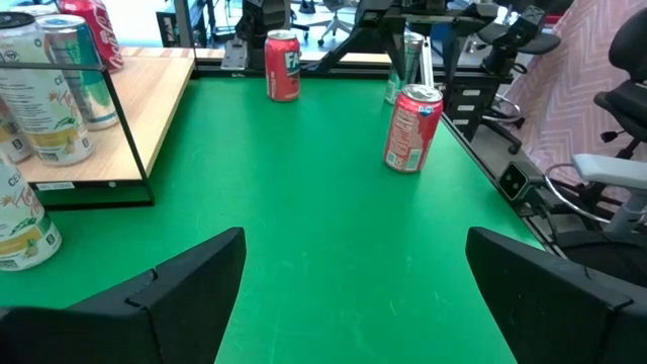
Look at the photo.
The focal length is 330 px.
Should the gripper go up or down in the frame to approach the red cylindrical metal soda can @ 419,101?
up

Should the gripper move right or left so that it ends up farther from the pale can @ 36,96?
right

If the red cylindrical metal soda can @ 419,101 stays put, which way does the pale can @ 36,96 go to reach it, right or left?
right

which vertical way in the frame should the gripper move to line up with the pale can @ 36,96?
up

